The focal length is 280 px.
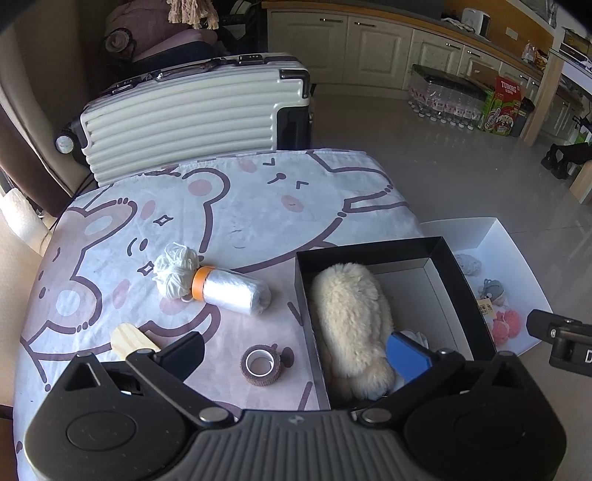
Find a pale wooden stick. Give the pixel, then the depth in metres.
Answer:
[131, 340], 0.283 metres

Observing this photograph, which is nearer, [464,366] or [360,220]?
[464,366]

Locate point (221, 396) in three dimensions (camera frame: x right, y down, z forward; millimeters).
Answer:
(-82, 139, 275)

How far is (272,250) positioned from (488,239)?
55.5cm

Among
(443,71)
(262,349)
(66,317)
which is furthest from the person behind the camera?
(443,71)

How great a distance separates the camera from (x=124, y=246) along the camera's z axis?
395 mm

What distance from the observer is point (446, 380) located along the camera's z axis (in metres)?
0.074

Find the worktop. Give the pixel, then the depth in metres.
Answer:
(258, 207), 0.441 metres

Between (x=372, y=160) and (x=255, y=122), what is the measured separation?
25.1cm

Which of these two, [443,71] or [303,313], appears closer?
[303,313]

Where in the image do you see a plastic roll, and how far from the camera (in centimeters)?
[236, 292], 30.6 centimeters

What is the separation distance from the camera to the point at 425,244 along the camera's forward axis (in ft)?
1.095

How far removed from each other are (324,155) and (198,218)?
0.279 m

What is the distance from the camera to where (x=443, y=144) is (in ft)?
3.177

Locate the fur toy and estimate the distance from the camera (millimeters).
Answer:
[352,318], 255 millimeters

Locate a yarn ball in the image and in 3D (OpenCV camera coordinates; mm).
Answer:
[175, 269], at (-149, -1, 323)

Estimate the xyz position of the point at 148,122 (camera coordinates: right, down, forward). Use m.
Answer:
(-0.277, -0.280, 0.415)

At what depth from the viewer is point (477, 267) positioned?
56.1 cm

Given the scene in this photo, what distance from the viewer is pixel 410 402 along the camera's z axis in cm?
6.4

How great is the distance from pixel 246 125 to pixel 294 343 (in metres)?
0.412

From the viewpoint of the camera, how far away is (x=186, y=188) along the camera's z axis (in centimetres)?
46.8

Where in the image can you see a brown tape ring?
(261,364)

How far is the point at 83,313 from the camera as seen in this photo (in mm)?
323
